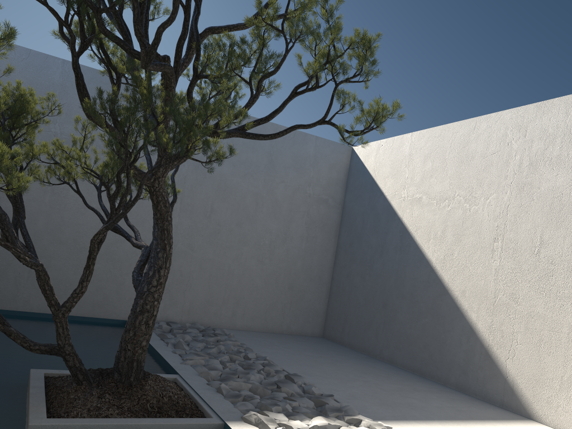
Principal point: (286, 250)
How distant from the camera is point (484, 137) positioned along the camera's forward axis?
16.3 ft

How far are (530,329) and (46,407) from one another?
371 cm

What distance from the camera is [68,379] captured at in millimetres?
2998

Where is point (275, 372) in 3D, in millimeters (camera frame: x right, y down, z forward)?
(-94, 1054, 4249)

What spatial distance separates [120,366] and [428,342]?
134 inches

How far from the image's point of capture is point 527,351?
13.8 ft

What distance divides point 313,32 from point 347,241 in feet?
15.6

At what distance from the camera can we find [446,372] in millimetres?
4941

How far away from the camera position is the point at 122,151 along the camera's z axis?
281cm

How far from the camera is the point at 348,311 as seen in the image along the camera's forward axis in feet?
21.5

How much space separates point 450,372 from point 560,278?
1.44 m

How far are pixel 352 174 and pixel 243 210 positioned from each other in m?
1.70

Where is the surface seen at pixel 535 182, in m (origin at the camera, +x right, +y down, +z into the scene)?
(2.21, -0.60, 4.37)

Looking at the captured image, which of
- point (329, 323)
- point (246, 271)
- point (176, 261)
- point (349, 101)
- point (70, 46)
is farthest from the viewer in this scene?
point (329, 323)

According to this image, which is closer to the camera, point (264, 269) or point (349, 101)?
point (349, 101)

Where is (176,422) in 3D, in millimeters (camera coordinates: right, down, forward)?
(-604, 945, 2721)

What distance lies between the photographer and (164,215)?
10.0 ft

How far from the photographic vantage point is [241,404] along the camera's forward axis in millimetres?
3164

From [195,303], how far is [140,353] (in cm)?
325

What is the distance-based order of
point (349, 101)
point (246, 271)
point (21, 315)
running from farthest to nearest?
point (246, 271) > point (21, 315) > point (349, 101)

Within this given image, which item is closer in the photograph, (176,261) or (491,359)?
(491,359)

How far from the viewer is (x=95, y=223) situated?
5.57 meters

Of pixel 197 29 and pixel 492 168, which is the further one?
pixel 492 168
